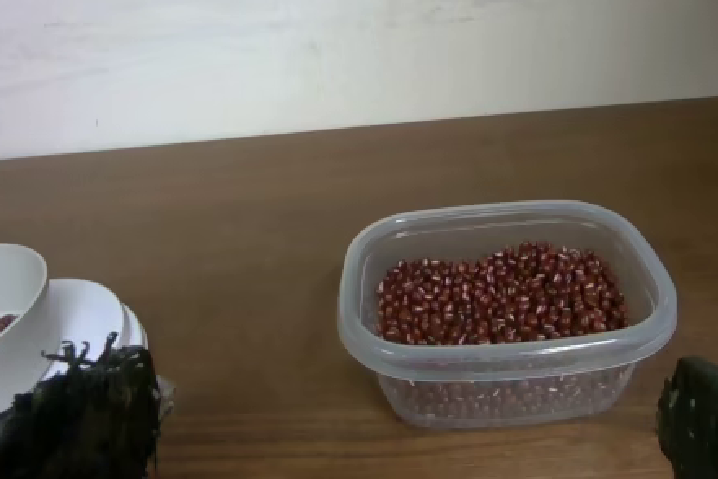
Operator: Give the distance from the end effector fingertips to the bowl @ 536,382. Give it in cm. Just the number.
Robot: 16.9
